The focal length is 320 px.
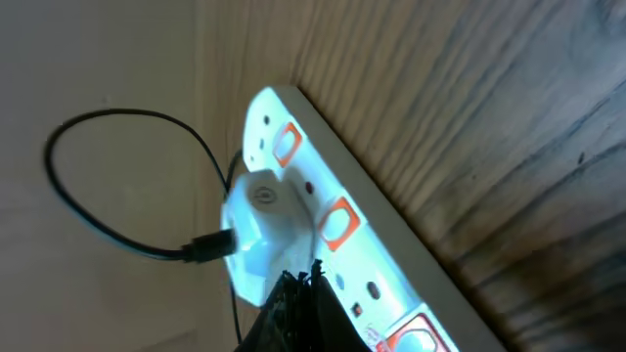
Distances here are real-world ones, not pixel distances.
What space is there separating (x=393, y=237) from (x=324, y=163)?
1.82 inches

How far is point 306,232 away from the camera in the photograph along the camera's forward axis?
0.476ft

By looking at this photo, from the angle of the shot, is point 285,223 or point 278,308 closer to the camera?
point 278,308

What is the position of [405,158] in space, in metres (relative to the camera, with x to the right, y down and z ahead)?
(0.039, -0.007, 0.131)

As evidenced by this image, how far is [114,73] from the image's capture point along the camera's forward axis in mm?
403

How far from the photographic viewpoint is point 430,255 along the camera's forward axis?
12.5 centimetres

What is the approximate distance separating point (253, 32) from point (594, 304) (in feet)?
0.822

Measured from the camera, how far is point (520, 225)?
9.6cm

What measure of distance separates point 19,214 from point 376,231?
61.7cm

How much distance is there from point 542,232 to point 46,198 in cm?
63.4

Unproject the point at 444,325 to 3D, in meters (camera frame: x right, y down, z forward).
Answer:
(0.045, 0.050, 0.105)

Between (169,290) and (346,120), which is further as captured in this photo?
(169,290)

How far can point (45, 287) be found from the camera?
2.160 feet

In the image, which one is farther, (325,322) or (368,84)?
(368,84)

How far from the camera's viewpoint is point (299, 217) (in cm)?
14.6

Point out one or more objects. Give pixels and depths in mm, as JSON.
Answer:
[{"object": "plug", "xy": [256, 230], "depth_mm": 136}, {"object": "strip", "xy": [341, 230], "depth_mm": 139}]

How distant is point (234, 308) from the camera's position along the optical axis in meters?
0.463

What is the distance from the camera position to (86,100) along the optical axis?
41.2 cm
